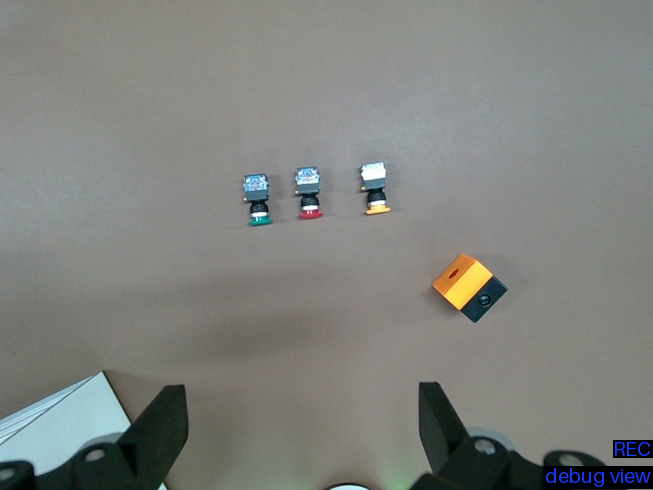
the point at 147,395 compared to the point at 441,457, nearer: The point at 441,457.
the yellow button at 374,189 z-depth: 61.8 cm.
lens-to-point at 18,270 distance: 67.1 cm.
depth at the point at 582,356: 66.2 cm.
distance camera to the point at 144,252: 66.2 cm.
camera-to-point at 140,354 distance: 68.4 cm.
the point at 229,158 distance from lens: 63.7 cm.
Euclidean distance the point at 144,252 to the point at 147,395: 25.5 cm.
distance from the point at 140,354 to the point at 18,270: 25.2 cm.
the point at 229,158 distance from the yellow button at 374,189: 24.0 cm.
